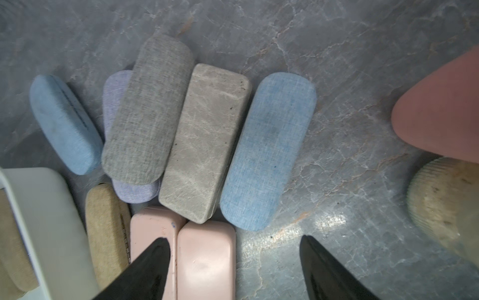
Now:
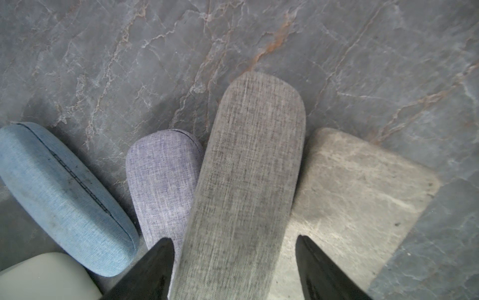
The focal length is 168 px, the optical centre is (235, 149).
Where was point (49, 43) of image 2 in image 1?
[74, 33]
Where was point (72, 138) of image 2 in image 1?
[76, 88]
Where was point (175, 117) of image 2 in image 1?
hidden
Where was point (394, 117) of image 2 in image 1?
[246, 63]
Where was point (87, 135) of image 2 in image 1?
[85, 86]
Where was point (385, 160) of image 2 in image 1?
[217, 71]
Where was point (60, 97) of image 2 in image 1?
[74, 64]
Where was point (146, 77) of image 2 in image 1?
[120, 49]
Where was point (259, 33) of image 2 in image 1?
[177, 22]
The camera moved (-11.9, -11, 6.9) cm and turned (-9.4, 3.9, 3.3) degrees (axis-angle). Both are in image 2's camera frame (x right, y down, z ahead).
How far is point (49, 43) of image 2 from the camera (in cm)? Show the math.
In image 1: (74, 33)
Lens distortion: small, but non-square pixels can throw off triangulation
Depth ~ 15.4 cm
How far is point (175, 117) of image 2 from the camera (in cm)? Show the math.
In image 1: hidden, so can't triangulate
Depth ~ 14.6 cm
